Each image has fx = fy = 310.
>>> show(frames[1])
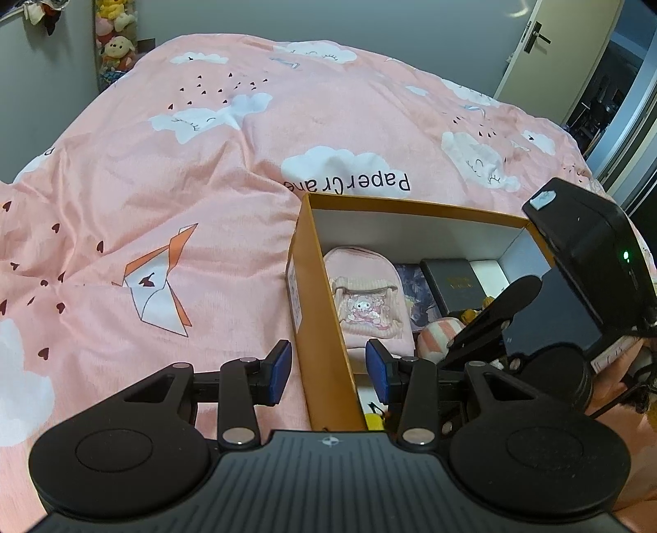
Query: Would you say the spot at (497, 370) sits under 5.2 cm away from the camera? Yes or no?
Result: no
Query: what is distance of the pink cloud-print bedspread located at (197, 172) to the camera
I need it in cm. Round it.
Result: 34 cm, roughly.
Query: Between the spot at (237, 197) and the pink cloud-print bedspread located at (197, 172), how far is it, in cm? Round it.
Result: Close to 6 cm.
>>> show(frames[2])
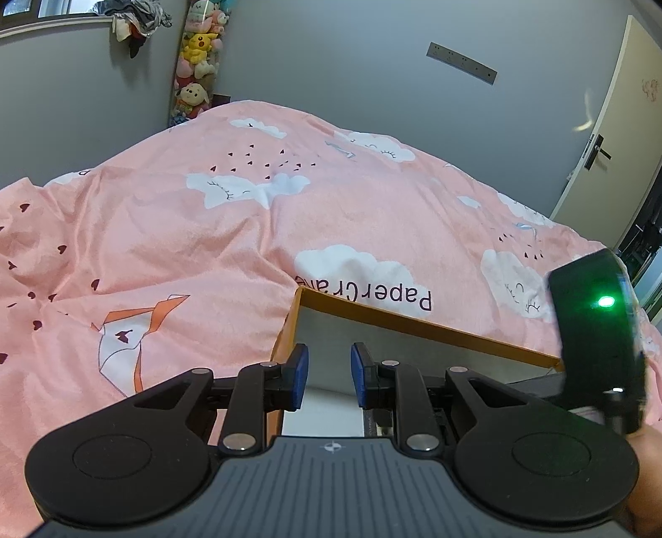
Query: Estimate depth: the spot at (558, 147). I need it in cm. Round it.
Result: The depth is 148 cm.
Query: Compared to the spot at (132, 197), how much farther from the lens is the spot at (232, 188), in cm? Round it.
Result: Approximately 13 cm.
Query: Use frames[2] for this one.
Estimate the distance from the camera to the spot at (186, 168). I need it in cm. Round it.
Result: Its depth is about 52 cm.
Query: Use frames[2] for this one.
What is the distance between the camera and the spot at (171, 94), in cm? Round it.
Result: I'd say 154 cm.
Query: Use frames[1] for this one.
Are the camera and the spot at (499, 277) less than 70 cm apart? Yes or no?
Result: yes
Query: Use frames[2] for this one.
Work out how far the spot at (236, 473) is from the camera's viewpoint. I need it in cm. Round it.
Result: Close to 5 cm.
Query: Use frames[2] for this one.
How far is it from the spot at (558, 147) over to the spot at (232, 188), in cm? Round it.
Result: Roughly 198 cm.
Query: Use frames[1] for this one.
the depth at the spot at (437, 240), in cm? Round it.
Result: Its depth is about 33 cm.
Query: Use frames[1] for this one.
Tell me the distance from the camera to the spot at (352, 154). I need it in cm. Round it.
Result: 38 cm from the camera.
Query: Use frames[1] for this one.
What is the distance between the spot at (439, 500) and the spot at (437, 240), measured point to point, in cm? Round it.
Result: It comes to 31 cm.
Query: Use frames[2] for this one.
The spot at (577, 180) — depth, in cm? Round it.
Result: Its depth is about 148 cm.
